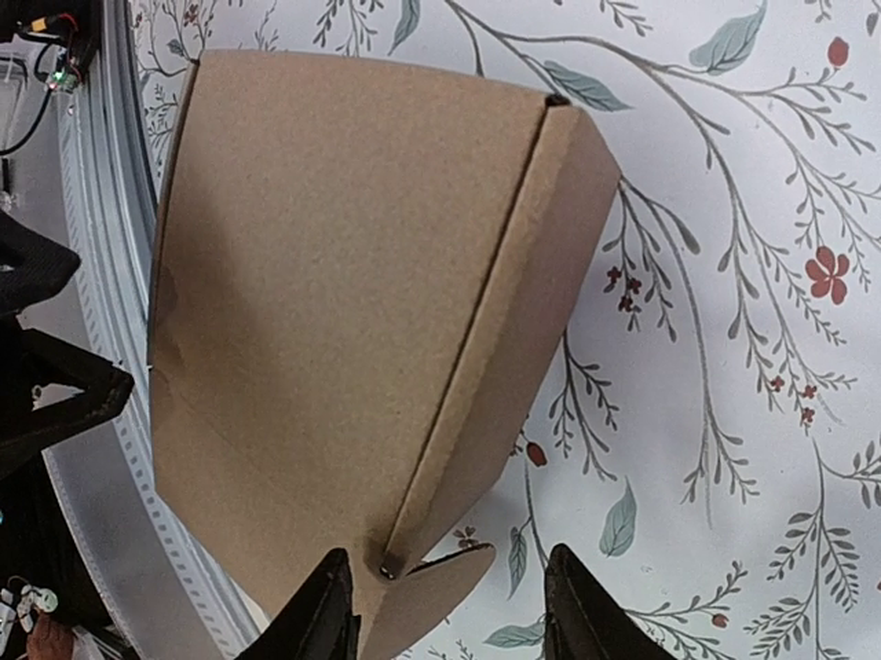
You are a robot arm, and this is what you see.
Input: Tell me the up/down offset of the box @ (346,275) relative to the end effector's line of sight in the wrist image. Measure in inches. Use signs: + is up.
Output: 2.3
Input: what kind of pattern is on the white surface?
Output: flowers, leaves and branches
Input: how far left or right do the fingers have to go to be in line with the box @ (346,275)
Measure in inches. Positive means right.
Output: -0.8
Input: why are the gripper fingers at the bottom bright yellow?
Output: they aren't yellow, the fingers at the bottom are black.
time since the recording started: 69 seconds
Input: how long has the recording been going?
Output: 69 seconds
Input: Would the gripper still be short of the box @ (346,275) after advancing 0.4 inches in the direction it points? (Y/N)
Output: Y
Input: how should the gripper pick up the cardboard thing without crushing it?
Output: grip it gently by its sides and don't squeeze too hard, since cardboard dents easily.
